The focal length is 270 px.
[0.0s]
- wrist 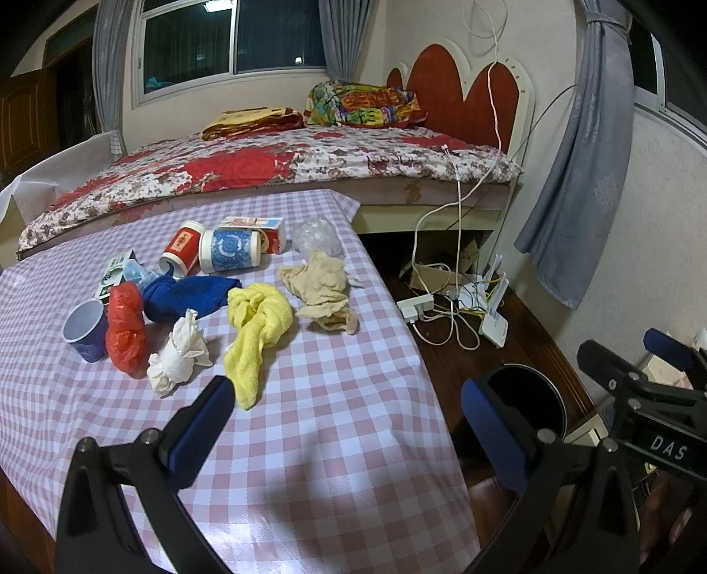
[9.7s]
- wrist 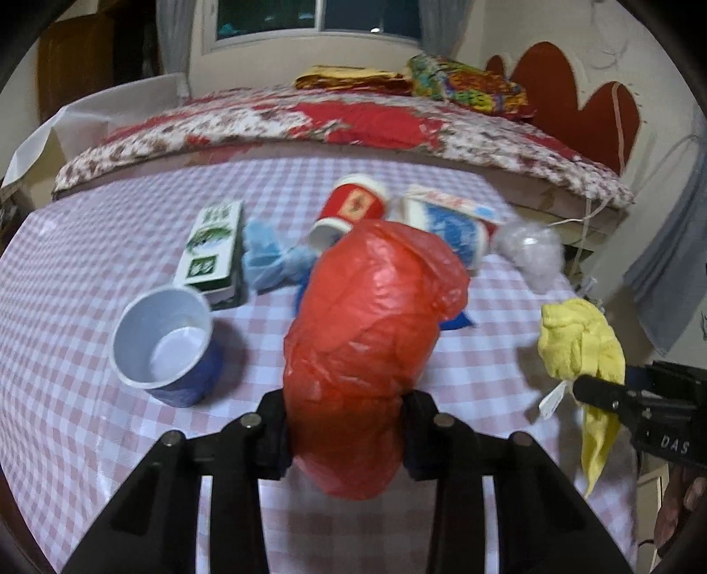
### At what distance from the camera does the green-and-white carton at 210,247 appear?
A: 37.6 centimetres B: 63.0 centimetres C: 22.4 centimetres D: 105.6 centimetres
C

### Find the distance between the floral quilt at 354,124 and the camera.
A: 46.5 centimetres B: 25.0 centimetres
A

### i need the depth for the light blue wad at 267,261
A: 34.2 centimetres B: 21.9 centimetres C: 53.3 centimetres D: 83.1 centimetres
B

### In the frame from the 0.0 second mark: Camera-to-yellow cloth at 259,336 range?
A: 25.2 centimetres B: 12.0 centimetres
A

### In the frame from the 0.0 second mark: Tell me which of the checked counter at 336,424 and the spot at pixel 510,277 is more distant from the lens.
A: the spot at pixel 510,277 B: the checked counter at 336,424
A

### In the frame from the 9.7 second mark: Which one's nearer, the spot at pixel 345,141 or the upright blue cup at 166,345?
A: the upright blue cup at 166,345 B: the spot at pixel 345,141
A

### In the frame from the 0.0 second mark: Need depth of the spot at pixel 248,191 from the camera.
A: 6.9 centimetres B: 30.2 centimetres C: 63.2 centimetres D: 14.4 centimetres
C

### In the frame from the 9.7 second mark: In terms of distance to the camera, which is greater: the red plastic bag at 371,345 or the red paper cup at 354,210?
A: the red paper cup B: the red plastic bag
A

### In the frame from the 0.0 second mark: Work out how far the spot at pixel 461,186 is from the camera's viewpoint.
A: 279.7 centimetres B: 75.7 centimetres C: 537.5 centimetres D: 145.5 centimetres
B

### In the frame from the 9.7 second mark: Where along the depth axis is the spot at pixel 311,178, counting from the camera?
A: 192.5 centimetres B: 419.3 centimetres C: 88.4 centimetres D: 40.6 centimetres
D

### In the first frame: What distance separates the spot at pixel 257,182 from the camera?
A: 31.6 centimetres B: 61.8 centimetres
B

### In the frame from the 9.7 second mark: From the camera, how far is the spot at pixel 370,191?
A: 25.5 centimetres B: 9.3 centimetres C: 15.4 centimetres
A

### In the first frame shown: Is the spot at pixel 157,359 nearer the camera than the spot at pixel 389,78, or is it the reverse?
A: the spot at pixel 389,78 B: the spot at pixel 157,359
B

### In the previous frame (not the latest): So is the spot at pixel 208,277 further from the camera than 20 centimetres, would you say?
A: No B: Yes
B

